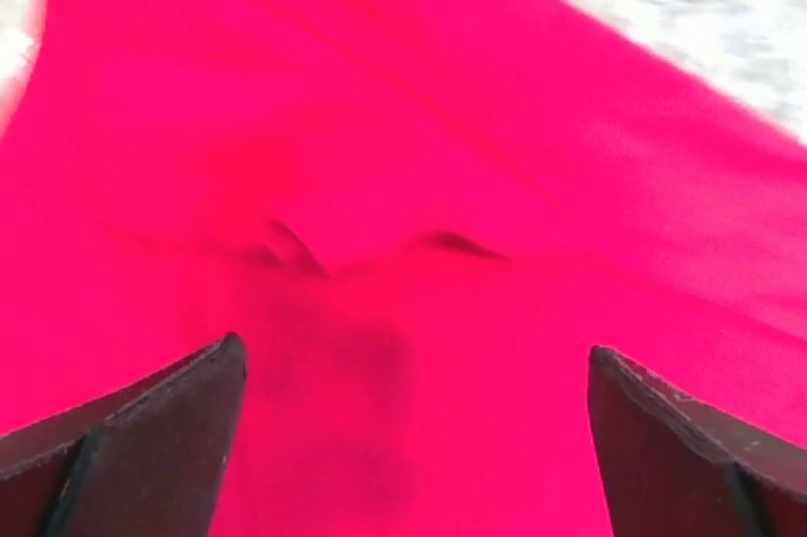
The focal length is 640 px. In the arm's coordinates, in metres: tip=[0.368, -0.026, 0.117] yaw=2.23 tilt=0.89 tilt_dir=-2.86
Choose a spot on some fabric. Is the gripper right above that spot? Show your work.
Fabric: pixel (302, 127)
Spot straight below the gripper: (316, 310)
Offset right in the image: about -0.005 m
Offset up in the image: about 0.067 m
Image right, in the arm's axes = (cos(yaw), sin(yaw)) = (cos(2.23), sin(2.23)) = (-0.612, 0.790)
Image up, in the arm's axes = (-sin(yaw), cos(yaw)) = (-0.790, -0.612)
Move = offset right * image right + offset up * image up = -0.005 * (-0.612, 0.790) + 0.067 * (-0.790, -0.612) = (-0.050, -0.045) m
Goal = tip + move = (0.368, -0.026) + (-0.050, -0.045) = (0.318, -0.071) m
Length of the move = sqrt((-0.050)^2 + (-0.045)^2) = 0.067 m
Lined up (within 0.02 m)? 0.067 >= 0.02, so no
